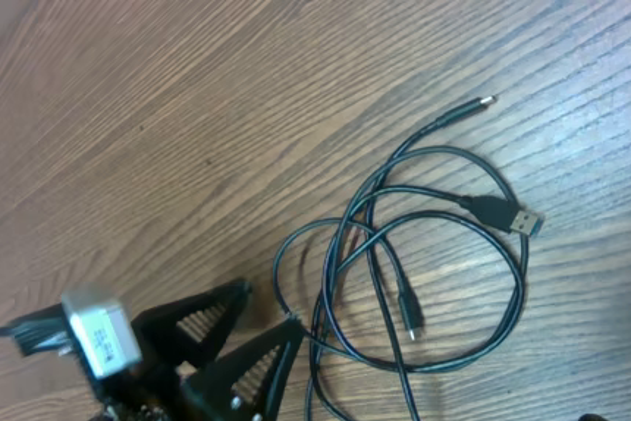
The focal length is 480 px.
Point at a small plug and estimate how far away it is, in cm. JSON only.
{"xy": [411, 310], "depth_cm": 31.2}
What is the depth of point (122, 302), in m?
0.463
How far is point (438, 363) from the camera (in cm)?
31.5
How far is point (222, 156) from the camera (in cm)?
37.9
